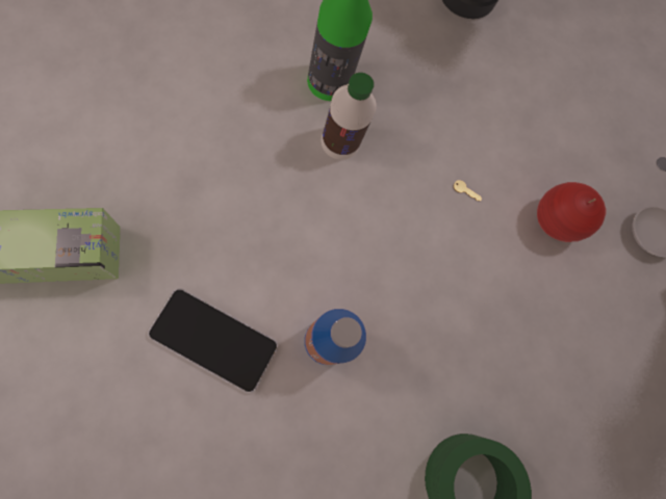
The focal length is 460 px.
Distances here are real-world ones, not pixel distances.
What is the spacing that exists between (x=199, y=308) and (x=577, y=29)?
77.3 cm

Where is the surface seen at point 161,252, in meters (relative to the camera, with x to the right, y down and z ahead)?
(-0.229, 0.004, 0.606)

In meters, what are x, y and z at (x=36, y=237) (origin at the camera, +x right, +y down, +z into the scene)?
(-0.340, -0.014, 0.512)

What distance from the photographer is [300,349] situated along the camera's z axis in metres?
0.603

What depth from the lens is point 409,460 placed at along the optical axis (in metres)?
0.590

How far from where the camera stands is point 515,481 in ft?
1.829

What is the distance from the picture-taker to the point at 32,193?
23.53 inches

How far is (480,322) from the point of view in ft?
2.141

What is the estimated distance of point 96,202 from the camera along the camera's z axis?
1.997 feet

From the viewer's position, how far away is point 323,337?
500mm

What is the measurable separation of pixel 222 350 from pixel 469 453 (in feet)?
1.053

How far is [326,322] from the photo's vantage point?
50.5cm

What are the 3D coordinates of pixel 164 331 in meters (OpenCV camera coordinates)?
(-0.212, 0.103, 0.573)

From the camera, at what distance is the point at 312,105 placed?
27.54 inches

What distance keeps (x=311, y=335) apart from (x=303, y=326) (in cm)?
8.5

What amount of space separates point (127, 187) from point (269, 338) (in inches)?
11.16

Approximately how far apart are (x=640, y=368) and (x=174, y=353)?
0.634m
